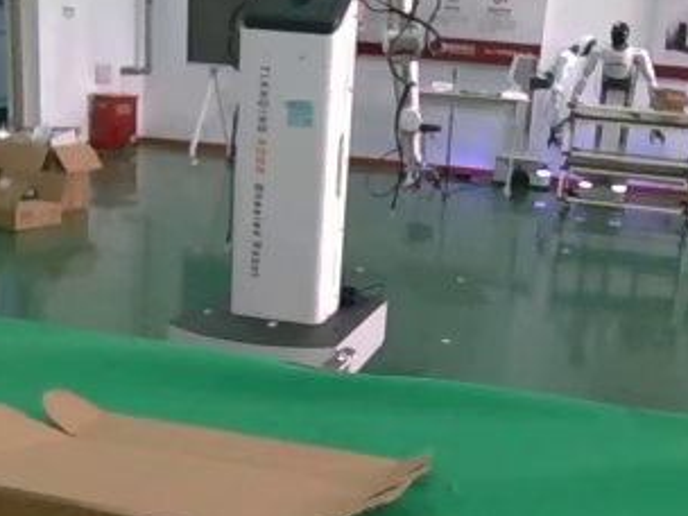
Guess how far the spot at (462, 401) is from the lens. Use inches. 30.1 inches
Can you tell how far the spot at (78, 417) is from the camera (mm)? 701 millimeters
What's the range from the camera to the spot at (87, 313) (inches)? 141.7 inches
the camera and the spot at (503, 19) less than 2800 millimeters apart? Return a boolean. false
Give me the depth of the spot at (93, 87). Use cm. 707.0 centimeters
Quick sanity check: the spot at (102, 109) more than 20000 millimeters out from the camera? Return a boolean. false
